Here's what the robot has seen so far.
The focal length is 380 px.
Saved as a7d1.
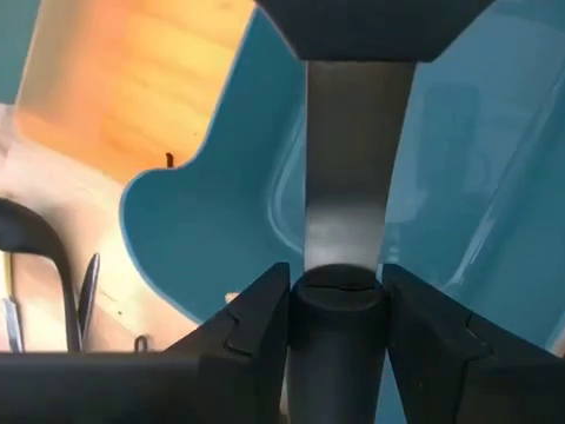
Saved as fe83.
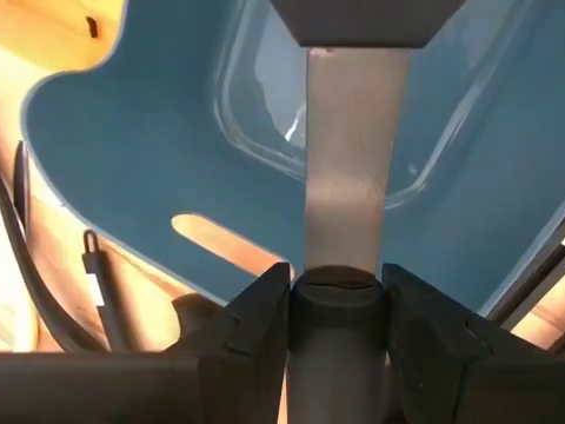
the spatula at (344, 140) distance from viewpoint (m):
0.079
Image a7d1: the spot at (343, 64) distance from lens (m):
0.073
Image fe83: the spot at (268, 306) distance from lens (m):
0.076
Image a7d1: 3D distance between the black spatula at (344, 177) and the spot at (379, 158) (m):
0.009
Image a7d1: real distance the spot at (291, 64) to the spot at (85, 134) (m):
0.222
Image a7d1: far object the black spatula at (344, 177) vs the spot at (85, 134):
spot at (85, 134)
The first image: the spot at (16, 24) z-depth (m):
0.334
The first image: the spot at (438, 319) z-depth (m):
0.070
